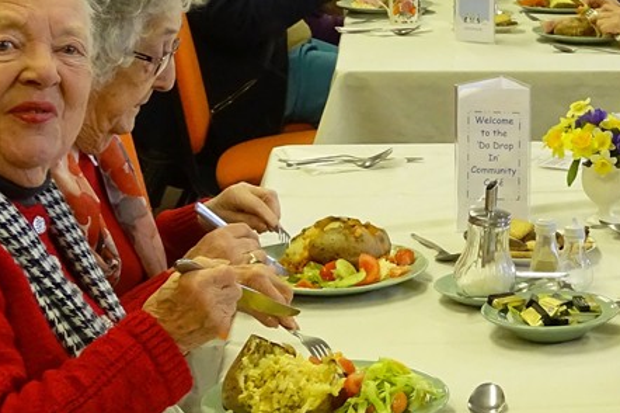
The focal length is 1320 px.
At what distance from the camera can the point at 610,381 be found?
150cm

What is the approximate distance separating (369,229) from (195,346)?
500 mm

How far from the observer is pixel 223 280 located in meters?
1.46

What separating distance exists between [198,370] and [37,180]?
0.59 m

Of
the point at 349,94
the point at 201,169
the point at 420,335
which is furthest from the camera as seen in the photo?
the point at 201,169

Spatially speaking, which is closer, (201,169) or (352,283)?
(352,283)

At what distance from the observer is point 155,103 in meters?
3.59

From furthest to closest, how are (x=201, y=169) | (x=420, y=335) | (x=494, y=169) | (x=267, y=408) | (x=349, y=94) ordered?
(x=201, y=169)
(x=349, y=94)
(x=494, y=169)
(x=420, y=335)
(x=267, y=408)

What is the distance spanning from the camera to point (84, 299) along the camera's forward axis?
5.06ft

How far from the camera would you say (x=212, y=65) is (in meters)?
3.78

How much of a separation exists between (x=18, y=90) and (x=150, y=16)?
1.86 feet

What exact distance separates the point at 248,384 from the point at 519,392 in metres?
0.30

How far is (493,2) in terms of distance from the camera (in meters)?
3.43

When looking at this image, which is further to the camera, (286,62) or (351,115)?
(286,62)

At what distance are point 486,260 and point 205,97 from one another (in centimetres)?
206

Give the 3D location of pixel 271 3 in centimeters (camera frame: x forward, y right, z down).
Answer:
(373, -11, -57)

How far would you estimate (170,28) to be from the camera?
2037mm

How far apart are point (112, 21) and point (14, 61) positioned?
0.50m

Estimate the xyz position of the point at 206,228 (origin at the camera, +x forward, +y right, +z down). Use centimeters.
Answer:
(221, -17, 4)

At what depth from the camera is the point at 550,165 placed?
2500 millimetres

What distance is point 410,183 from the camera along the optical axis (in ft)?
7.87

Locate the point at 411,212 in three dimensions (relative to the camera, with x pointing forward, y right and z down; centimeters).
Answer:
(222, 17, 1)

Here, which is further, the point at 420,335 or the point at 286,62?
the point at 286,62
